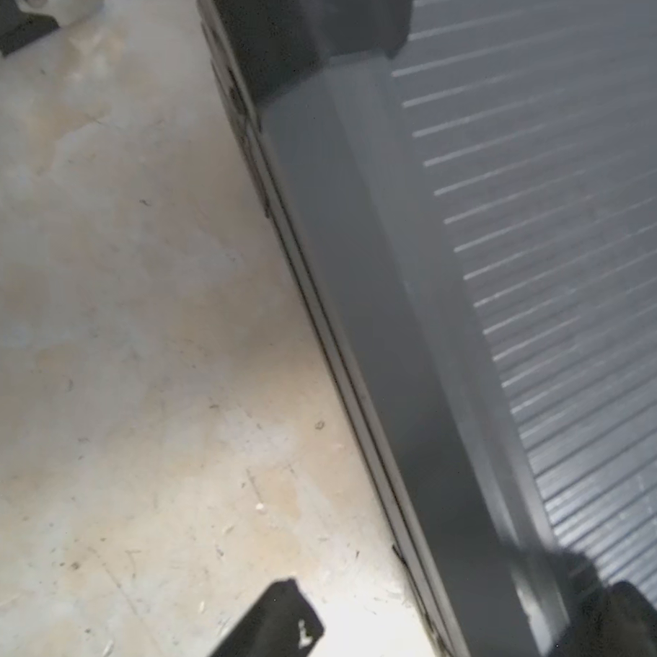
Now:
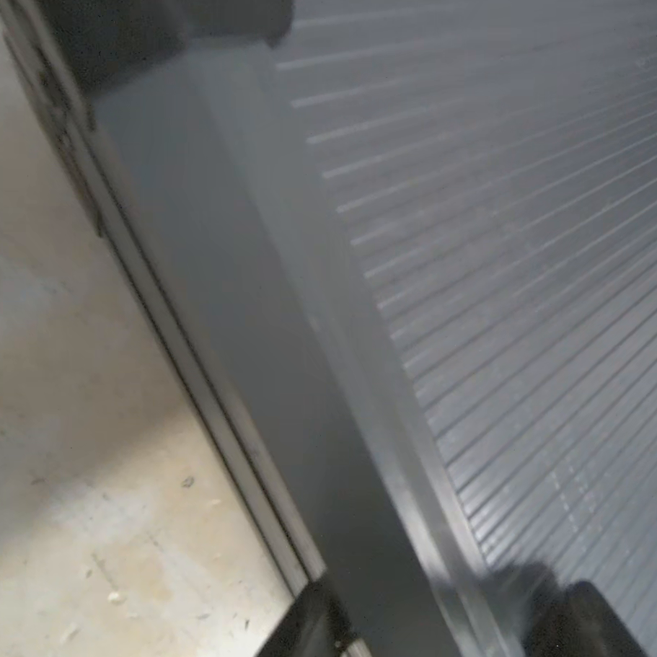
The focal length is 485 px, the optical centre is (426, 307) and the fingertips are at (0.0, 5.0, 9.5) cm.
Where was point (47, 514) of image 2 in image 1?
[218, 433]
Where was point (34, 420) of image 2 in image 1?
[214, 358]
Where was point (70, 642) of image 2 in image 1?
[227, 534]
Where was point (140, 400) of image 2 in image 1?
[288, 352]
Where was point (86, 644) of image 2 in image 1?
[238, 539]
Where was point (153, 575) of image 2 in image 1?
[288, 496]
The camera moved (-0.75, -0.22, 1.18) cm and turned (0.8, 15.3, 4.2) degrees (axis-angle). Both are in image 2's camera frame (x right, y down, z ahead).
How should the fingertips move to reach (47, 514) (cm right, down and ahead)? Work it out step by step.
In image 1: (218, 433)
Lens distortion: small, but non-square pixels can throw off triangulation
Estimated depth ≈ 12.1 cm
Right of the camera ≈ -9.5 cm
Down from the camera ≈ 4.8 cm
From the fingertips = (right, down, depth) - fingertips = (-9.5, 4.8, 12.1) - (0.0, 5.0, 9.5) = (-9.5, -0.2, 2.6) cm
Between the fingers? no
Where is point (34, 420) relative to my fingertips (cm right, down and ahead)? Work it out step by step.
In image 1: (214, 358)
Lens distortion: small, but non-square pixels can throw off triangulation
Estimated depth ≈ 12.0 cm
Right of the camera ≈ -9.7 cm
Down from the camera ≈ 2.6 cm
From the fingertips = (right, down, depth) - fingertips = (-9.7, 2.6, 12.0) - (0.0, 5.0, 9.5) = (-9.7, -2.4, 2.5) cm
Between the fingers? no
